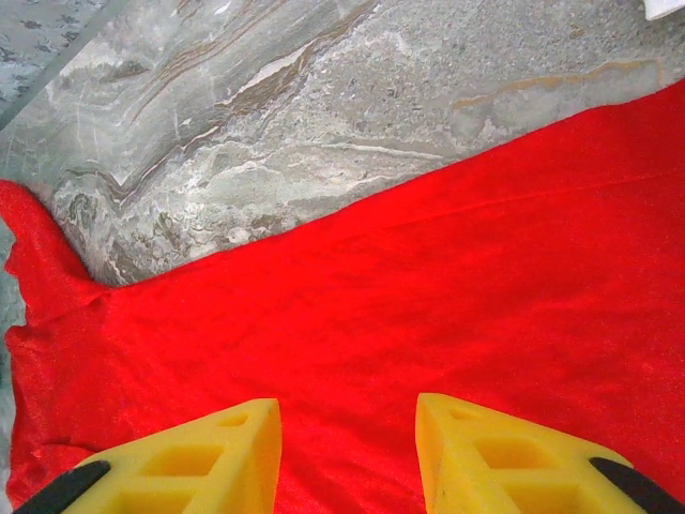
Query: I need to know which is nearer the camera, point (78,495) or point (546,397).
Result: point (78,495)
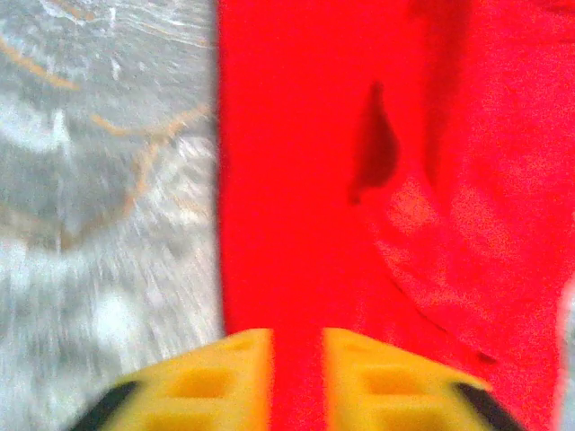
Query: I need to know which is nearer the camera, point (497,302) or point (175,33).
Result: point (175,33)
